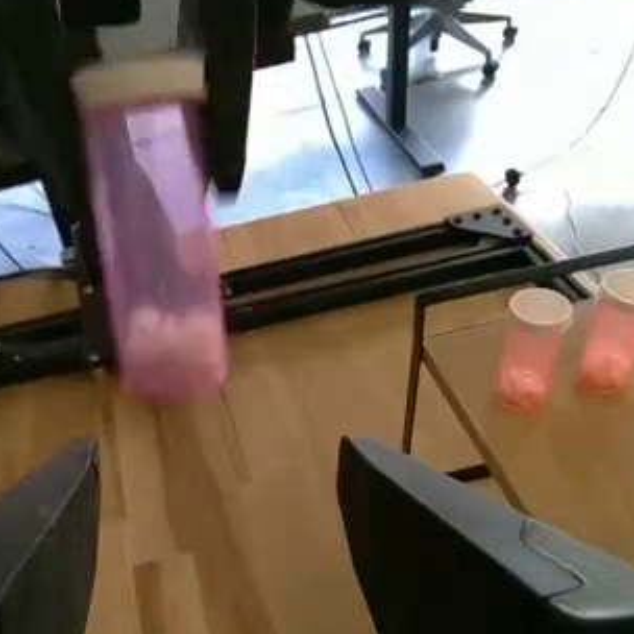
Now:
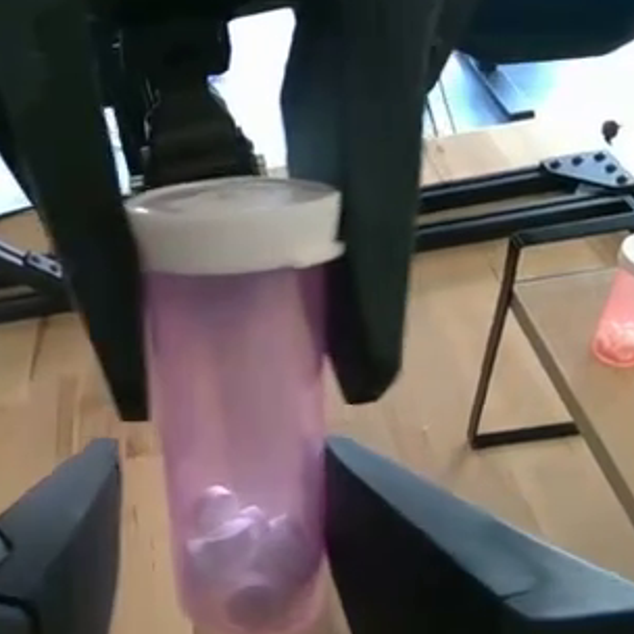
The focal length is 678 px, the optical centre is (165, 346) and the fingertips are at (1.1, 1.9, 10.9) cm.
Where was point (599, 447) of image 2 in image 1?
[508, 486]
